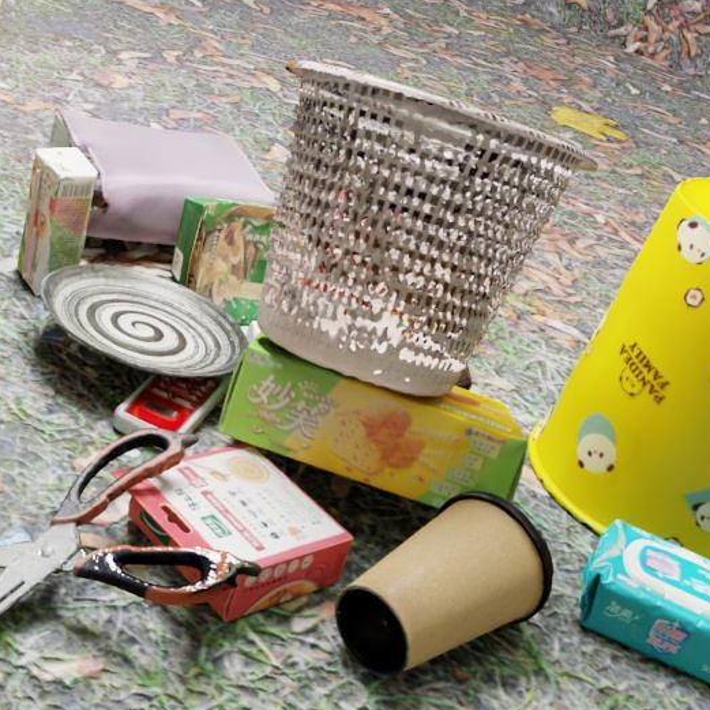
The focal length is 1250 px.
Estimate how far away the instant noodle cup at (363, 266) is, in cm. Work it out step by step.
Edge pixels: (266, 261), (446, 261)
Actual size parallel to the image plane ≈ 15.1 cm
Size in the image = 446 - 266 = 180 px
Distance = focal length × actual size / size in the image = 1250 × 15.1 / 180 = 104.9 cm
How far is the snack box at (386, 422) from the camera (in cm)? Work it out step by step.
Edge pixels: (231, 383), (521, 469)
Actual size parallel to the image plane ≈ 22.7 cm
Size in the image = √((521 - 231)² + (469 - 383)²) = 302 px
Distance = focal length × actual size / size in the image = 1250 × 22.7 / 302 = 94.0 cm
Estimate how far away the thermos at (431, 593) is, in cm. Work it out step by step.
Edge pixels: (359, 664), (532, 522)
Actual size parallel to the image plane ≈ 14.4 cm
Size in the image = √((532 - 359)² + (664 - 522)²) = 224 px
Distance = focal length × actual size / size in the image = 1250 × 14.4 / 224 = 80.4 cm
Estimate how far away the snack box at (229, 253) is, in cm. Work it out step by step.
Edge pixels: (257, 204), (238, 324)
Actual size parallel to the image plane ≈ 11.3 cm
Size in the image = √((257 - 238)² + (324 - 204)²) = 121 px
Distance = focal length × actual size / size in the image = 1250 × 11.3 / 121 = 116.7 cm
